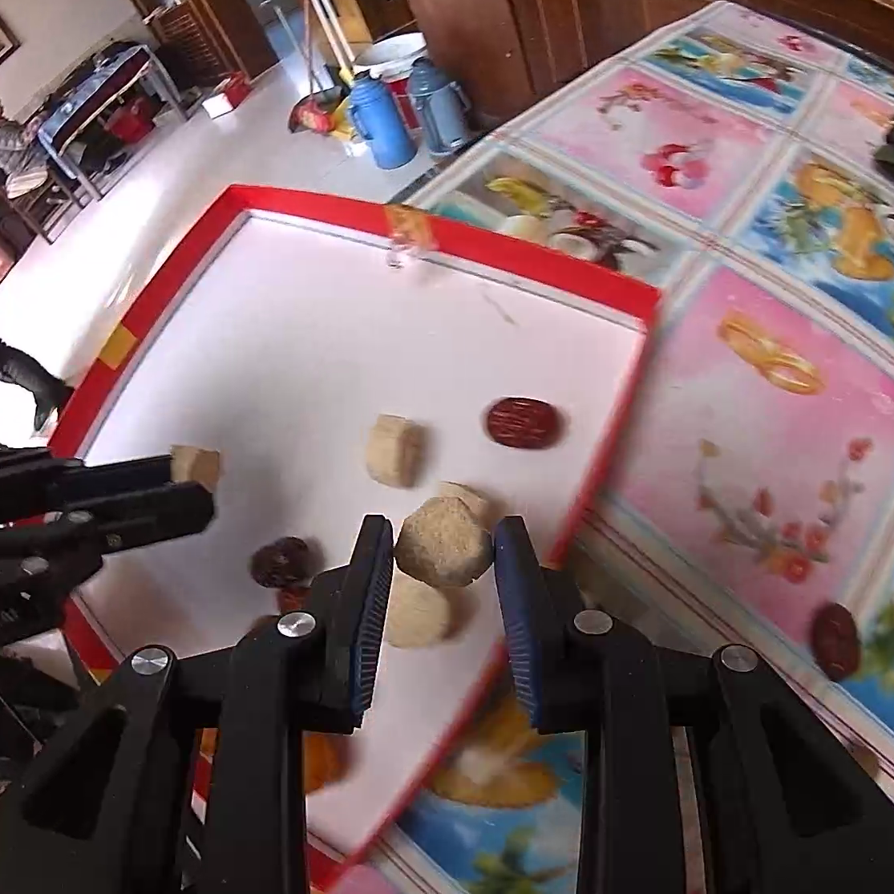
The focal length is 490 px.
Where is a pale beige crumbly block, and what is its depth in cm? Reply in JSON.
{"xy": [442, 548], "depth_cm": 11.6}
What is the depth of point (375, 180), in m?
1.635
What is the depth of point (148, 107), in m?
2.913
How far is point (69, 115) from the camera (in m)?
2.040
